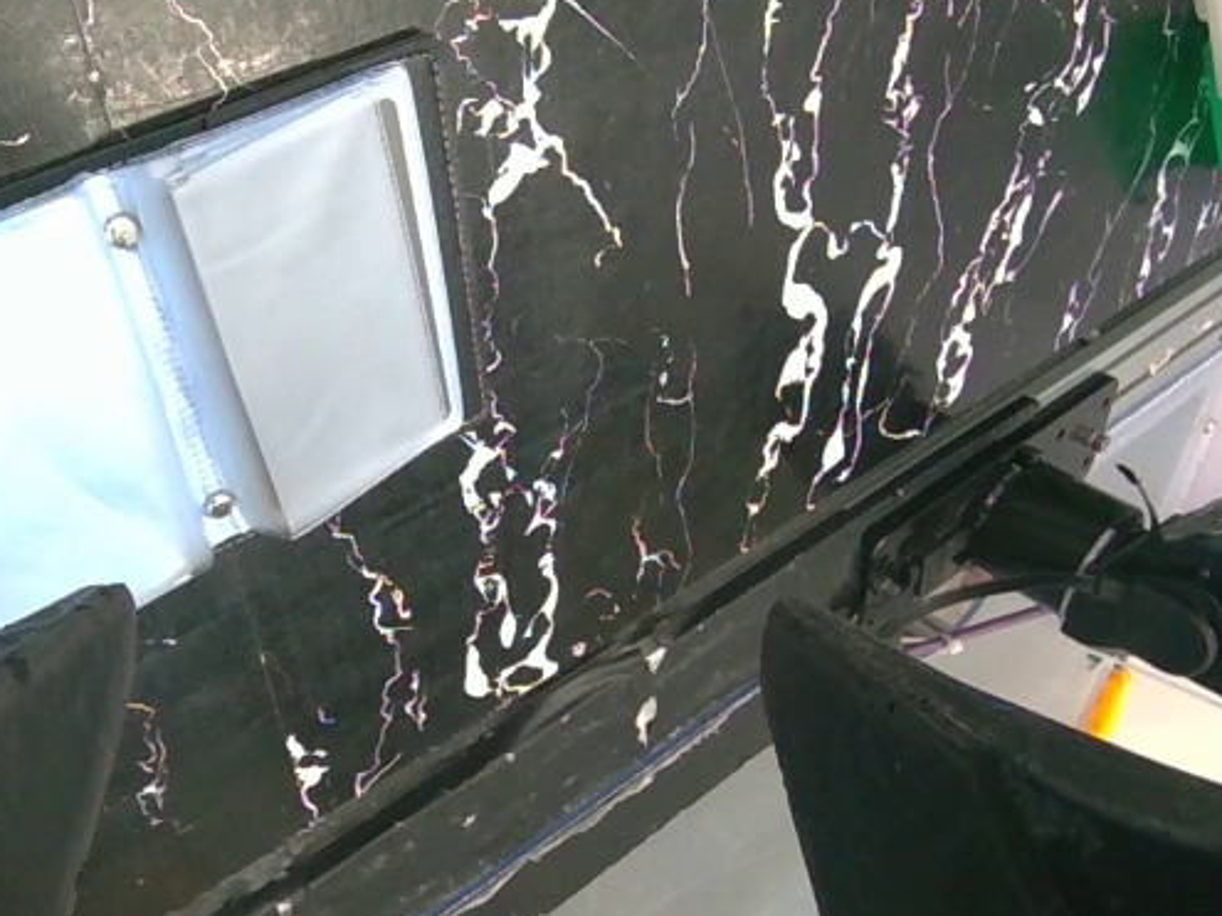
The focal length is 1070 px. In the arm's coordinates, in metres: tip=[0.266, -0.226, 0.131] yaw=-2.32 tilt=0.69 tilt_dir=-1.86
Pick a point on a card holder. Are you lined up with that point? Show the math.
Card holder: pixel (104, 383)
Going straight down, the gripper lands at: (145, 344)
Error right in the image ≈ -0.009 m
Error up in the image ≈ -0.006 m
Image right, in the arm's axes = (cos(yaw), sin(yaw)) = (cos(-2.32), sin(-2.32)) = (-0.681, -0.732)
Image up, in the arm's axes = (-sin(yaw), cos(yaw)) = (0.732, -0.681)
Move = error right * image right + error up * image up = -0.009 * (-0.681, -0.732) + (-0.006) * (0.732, -0.681) = (0.002, 0.011) m
Goal = tip + move = (0.266, -0.226) + (0.002, 0.011) = (0.268, -0.215) m
Length of the move = sqrt(0.002^2 + 0.011^2) = 0.011 m
Lined up (within 0.02 m)? 0.011 < 0.02, so yes
